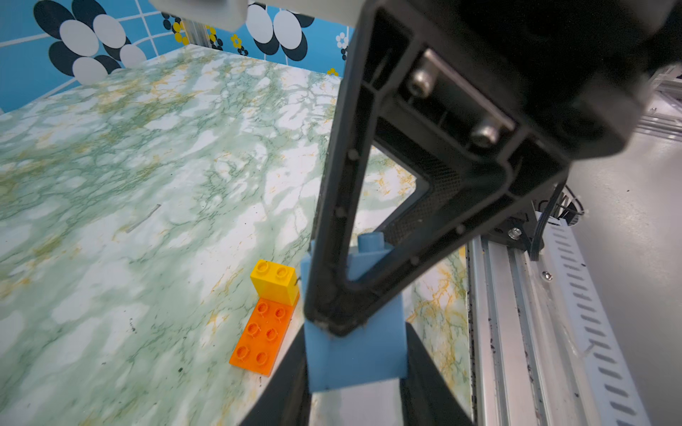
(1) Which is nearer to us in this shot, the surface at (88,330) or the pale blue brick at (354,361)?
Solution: The pale blue brick at (354,361).
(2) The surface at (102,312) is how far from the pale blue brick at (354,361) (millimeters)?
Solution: 250 millimetres.
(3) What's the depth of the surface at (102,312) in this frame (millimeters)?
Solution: 202 millimetres.
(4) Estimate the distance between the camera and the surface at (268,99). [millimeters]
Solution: 476 millimetres.
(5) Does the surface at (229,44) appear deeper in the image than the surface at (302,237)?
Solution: Yep.
